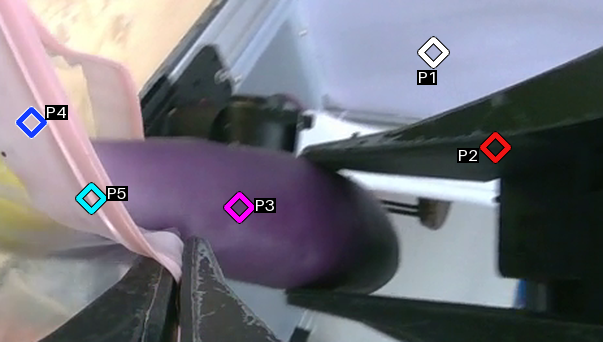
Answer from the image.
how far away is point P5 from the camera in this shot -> ~11.9 centimeters
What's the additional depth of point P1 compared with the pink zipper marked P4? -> ~61.7 centimeters
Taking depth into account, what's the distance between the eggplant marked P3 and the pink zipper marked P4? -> ~7.2 centimeters
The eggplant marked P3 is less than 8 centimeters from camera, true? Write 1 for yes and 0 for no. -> 0
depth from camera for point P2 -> ~18.4 centimeters
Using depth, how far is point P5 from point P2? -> ~12.4 centimeters
